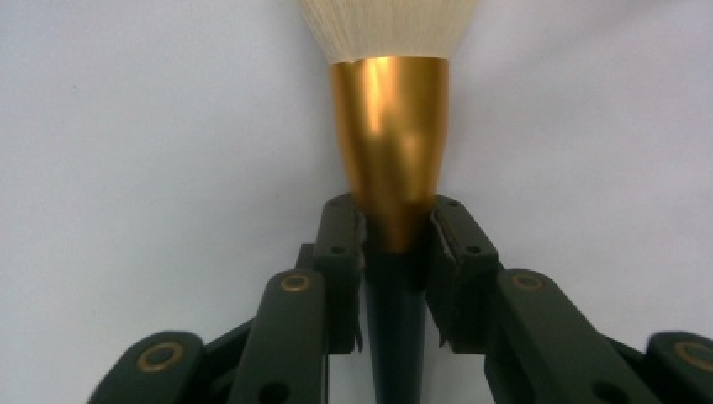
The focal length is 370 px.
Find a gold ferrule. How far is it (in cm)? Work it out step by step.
Pixel: (389, 88)
Endpoints: (389, 58), (389, 251)
Size in pixels = 251 - 58 = 193 px
Physical size ≈ 3.9 cm
Depth = focal length · physical size / size in pixels = 370 · 3.9 / 193 = 7.5 cm
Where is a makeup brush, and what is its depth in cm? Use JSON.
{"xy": [387, 39], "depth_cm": 6.9}
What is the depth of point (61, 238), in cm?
10.6
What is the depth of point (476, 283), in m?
0.067
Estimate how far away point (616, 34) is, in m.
0.104
